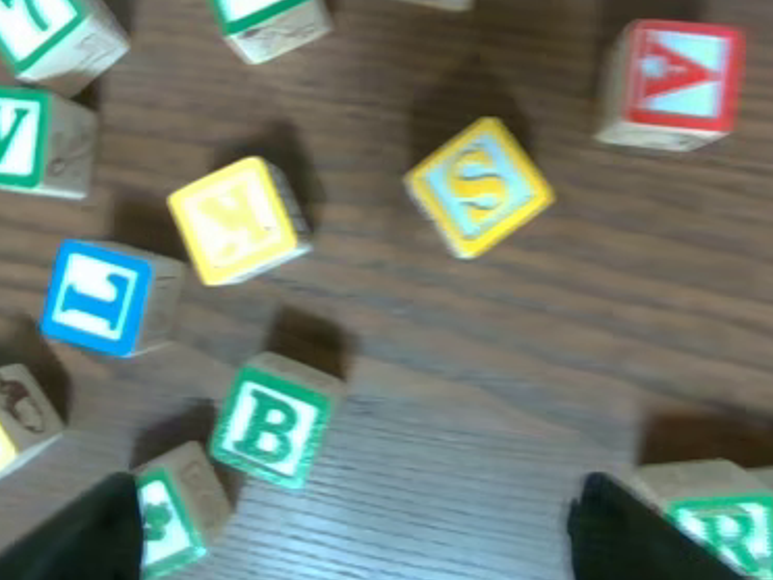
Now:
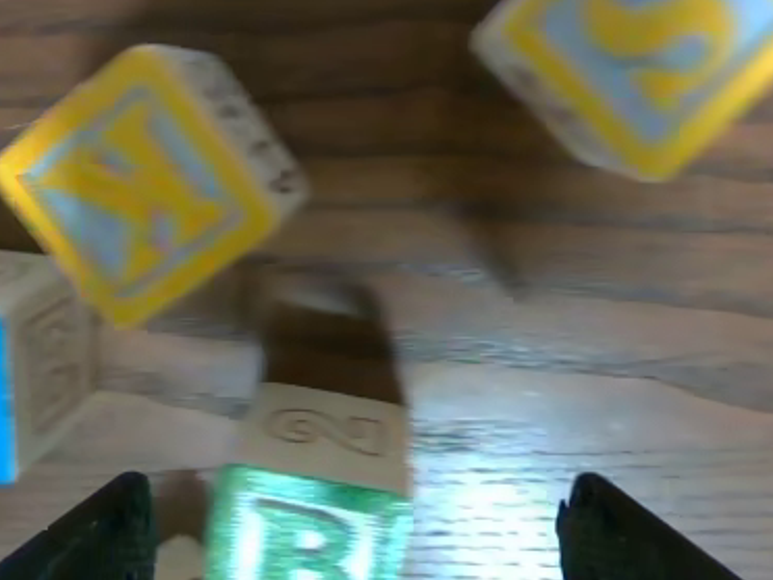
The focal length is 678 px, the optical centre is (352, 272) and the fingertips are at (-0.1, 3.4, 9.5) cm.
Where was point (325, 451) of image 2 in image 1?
[294, 376]
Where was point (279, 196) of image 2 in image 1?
[298, 237]
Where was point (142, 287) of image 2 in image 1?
[225, 265]
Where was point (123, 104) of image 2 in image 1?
[238, 180]
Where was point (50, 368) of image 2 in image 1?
[158, 309]
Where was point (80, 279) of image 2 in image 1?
[197, 256]
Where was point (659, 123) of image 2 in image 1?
[473, 230]
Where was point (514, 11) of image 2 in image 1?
[415, 171]
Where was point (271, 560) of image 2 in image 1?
[251, 427]
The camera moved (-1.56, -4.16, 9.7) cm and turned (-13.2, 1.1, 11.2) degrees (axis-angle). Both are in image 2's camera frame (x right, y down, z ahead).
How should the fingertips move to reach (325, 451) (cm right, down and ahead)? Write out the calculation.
In image 1: (294, 376)
Lens distortion: small
Corrected for the turn = (294, 376) rotated by (13.2, -1.1, -11.2) degrees = (288, 230)
Shift in y = 230 − 451 = -221 px
Pixels from centre = 230 − 272 = -42 px
Depth = (focal length × move down − pixels from centre × move ahead) / shift = (678 × (-4.16) − (-42) × 9.7) / (-221) = (-2820.48 − (-407.4)) / (-221) = -2413.08 / (-221) = 10.9 cm
Right of the camera = (x − centre x) × depth / focal length = (325 − 352) × 10.9 / 678 = -0.4 cm
Down from the camera = (y − centre y) × depth / focal length = (451 − 272) × 10.9 / 678 = 2.9 cm
From the fingertips = (right, down, depth) − fingertips = (-0.4, 2.9, 10.9) − (-0.1, 3.4, 9.5) = (-0.3, -0.5, 1.4) cm
Between the fingers? maybe
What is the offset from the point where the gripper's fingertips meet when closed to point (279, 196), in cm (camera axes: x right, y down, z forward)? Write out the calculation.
In image 1: (298, 237)
Lens distortion: small
Corrected for the turn = (298, 237) rotated by (13.2, -1.1, -11.2) degrees = (261, 90)
Shift in y = 90 − 196 = -106 px
Pixels from centre = 90 − 272 = -182 px
Depth = (focal length × move down − pixels from centre × move ahead) / shift = (678 × (-4.16) − (-182) × 9.7) / (-106) = (-2820.48 − (-1765.4)) / (-106) = -1055.08 / (-106) = 10.0 cm
Right of the camera = (x − centre x) × depth / focal length = (279 − 352) × 10.0 / 678 = -1.1 cm
Down from the camera = (y − centre y) × depth / focal length = (196 − 272) × 10.0 / 678 = -1.1 cm
From the fingertips = (right, down, depth) − fingertips = (-1.1, -1.1, 10.0) − (-0.1, 3.4, 9.5) = (-1.0, -4.5, 0.5) cm
Between the fingers? no
